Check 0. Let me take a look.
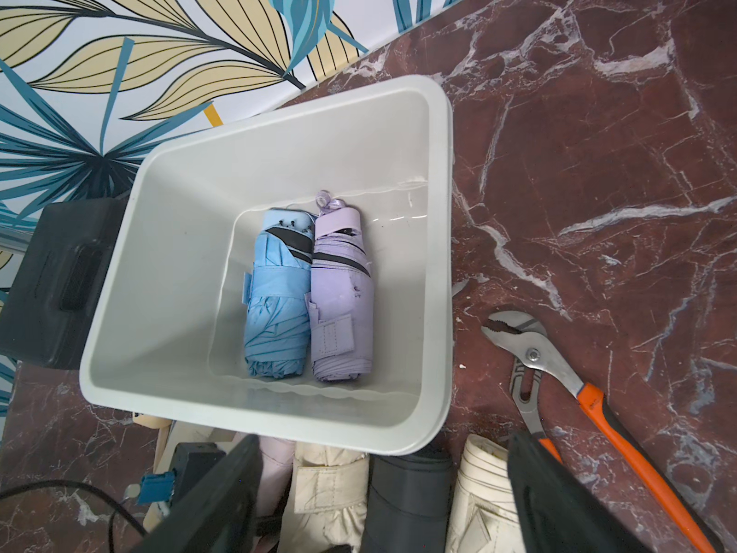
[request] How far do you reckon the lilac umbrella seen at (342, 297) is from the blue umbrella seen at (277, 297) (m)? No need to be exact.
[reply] Estimated: 0.07 m.
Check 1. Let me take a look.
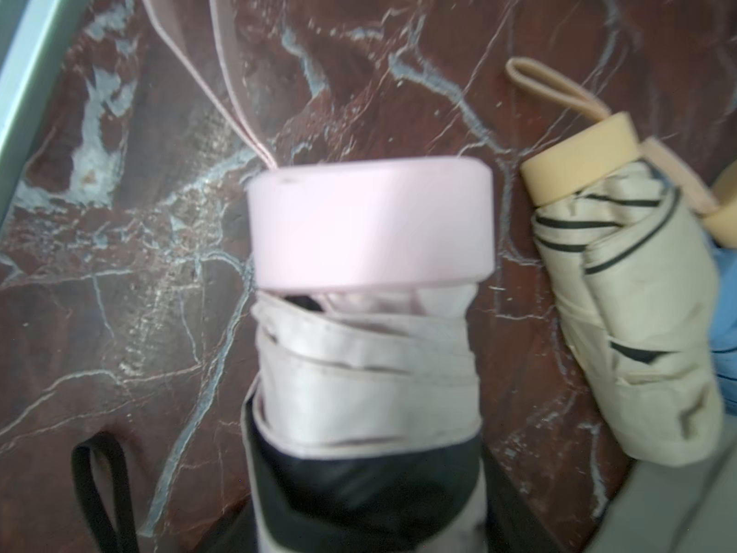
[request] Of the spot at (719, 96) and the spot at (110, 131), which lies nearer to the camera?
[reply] That would be the spot at (110, 131).
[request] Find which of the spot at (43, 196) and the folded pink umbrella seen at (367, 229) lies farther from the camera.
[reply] The spot at (43, 196) is deeper.
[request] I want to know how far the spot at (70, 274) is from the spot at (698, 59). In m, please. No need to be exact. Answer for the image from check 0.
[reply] It comes to 0.79 m.
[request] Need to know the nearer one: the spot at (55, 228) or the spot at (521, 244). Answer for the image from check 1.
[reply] The spot at (55, 228) sits closer.
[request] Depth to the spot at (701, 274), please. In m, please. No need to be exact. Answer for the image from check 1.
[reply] Its depth is about 0.14 m.
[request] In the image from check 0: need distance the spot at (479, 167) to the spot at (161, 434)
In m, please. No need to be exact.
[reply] About 0.46 m.
